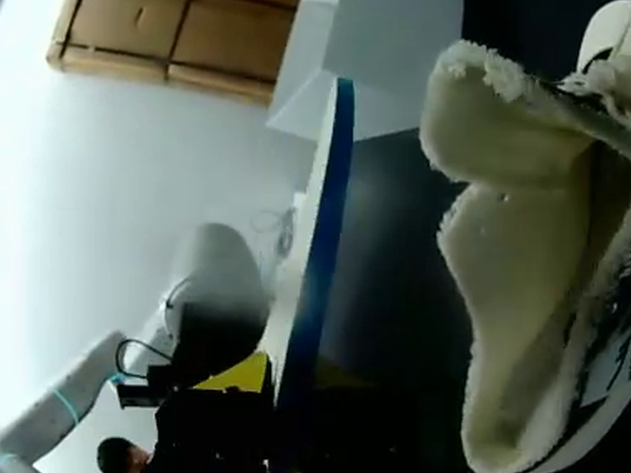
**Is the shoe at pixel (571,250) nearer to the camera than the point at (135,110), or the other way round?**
The shoe at pixel (571,250).

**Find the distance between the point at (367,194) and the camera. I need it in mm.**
487 mm.

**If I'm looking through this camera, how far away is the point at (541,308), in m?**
0.148 m.

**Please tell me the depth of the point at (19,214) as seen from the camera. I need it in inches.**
48.2 in.

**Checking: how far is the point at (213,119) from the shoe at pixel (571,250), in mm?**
1453 mm.

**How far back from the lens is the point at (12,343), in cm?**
126.2 cm.

